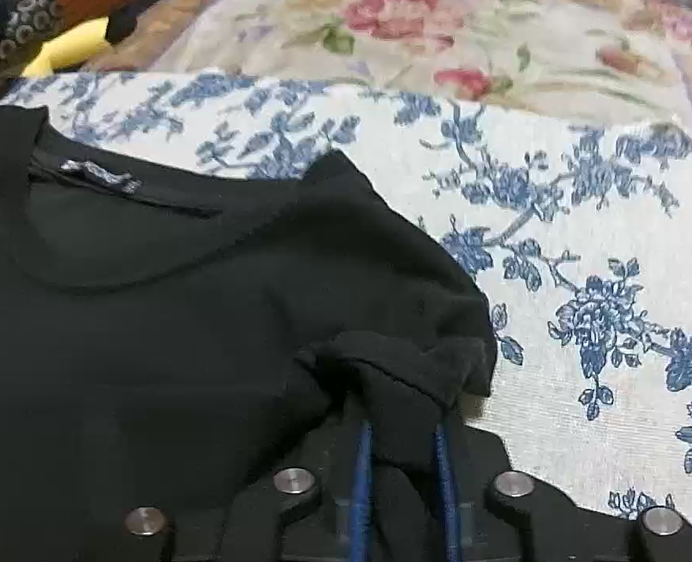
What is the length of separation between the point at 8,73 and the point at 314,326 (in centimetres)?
36.1

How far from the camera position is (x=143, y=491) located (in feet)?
0.394

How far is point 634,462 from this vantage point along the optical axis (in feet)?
0.369

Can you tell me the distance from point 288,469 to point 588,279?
118mm

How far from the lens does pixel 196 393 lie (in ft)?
0.445

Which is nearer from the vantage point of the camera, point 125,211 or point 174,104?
point 125,211

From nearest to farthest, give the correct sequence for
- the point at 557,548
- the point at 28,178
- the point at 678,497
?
the point at 557,548, the point at 678,497, the point at 28,178

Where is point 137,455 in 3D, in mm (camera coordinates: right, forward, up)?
(-62, 127, -51)

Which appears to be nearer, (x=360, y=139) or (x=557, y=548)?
(x=557, y=548)

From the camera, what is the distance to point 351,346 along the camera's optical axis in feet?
0.361

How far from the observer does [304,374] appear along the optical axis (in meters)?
0.117

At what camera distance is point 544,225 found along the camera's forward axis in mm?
165

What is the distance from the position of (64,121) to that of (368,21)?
2.462 ft

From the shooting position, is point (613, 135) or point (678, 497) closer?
point (678, 497)

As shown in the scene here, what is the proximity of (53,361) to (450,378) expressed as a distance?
0.446 ft

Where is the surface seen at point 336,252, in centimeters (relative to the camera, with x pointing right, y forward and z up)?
(-0.3, 15.5, 0.9)

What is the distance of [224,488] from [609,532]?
93 millimetres

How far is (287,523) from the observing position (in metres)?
0.073

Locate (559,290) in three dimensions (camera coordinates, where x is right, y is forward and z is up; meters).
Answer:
(0.070, 0.149, -0.004)

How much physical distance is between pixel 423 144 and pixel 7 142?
240 mm

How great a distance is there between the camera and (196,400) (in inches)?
5.28

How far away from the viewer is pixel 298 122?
0.217m

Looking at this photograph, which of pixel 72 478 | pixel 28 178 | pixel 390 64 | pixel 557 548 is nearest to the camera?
pixel 557 548
